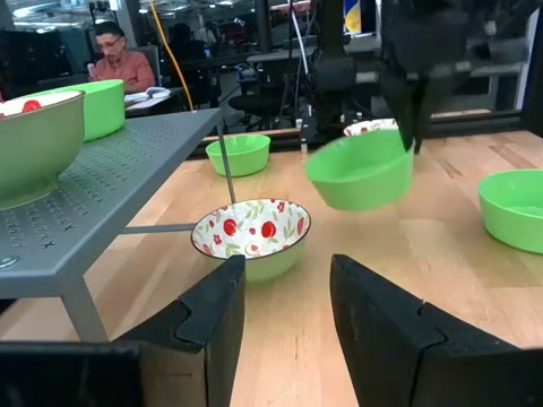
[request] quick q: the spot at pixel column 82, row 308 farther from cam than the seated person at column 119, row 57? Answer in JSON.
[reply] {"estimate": false}
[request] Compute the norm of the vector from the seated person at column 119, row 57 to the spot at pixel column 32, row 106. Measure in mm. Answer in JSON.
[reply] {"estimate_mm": 1997}
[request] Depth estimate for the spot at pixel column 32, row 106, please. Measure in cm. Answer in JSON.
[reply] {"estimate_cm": 26.1}
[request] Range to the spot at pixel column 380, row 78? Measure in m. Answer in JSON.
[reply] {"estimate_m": 0.361}
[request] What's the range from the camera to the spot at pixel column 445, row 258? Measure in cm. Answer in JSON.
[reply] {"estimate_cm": 37.6}
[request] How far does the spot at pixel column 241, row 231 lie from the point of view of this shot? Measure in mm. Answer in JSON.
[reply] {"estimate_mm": 424}
